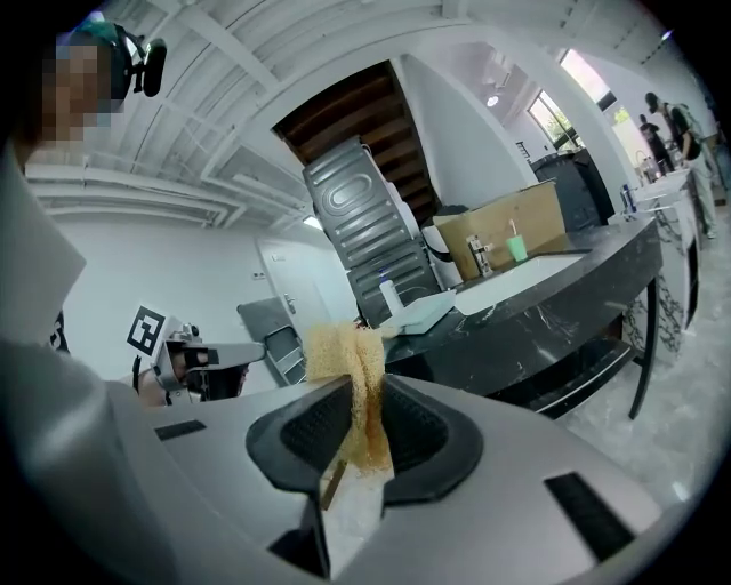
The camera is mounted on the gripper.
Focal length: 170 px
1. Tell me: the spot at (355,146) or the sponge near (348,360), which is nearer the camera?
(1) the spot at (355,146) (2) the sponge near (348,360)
2
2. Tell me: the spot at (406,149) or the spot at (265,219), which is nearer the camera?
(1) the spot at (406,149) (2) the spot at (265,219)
1
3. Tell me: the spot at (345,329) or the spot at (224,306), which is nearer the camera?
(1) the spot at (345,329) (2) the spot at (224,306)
1
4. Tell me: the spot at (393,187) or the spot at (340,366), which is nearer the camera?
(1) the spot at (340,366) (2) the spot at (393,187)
1
